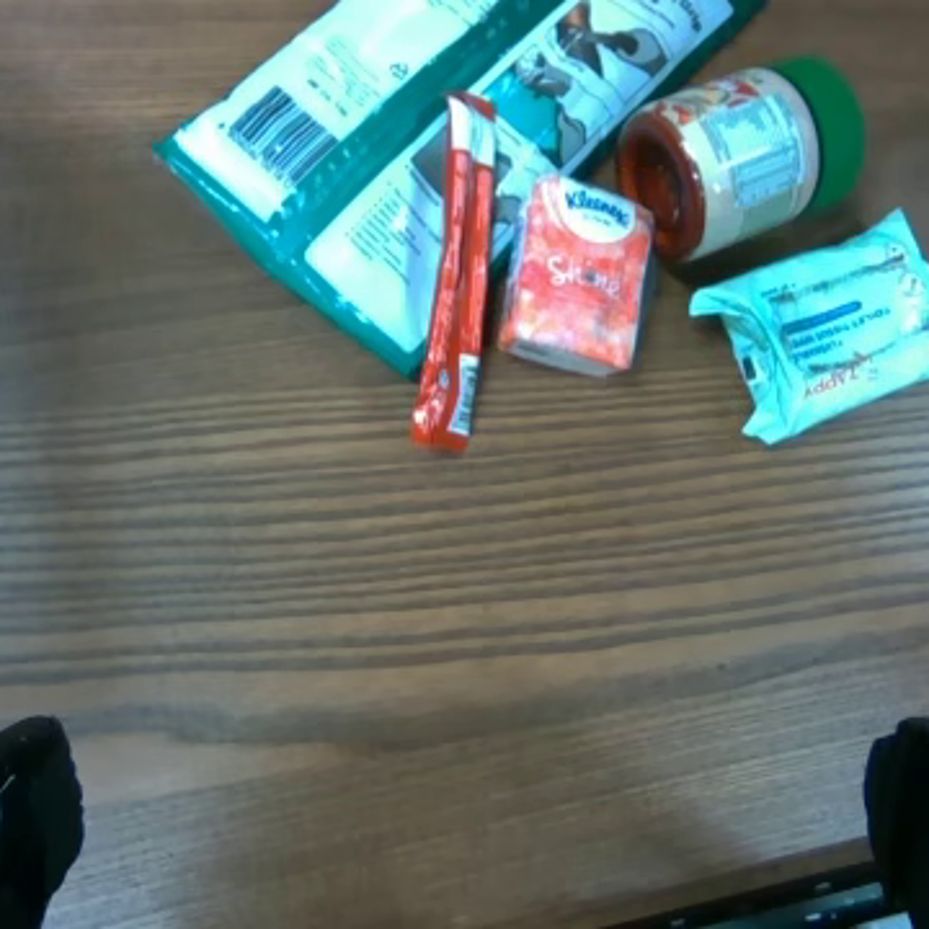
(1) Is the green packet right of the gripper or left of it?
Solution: Left
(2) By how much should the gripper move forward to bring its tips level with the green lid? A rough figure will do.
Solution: About 31cm
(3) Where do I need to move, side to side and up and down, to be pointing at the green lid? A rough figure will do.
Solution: Right: 13cm and up: 7cm
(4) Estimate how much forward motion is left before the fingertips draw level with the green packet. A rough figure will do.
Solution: About 30cm
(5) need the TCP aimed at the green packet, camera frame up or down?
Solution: Up
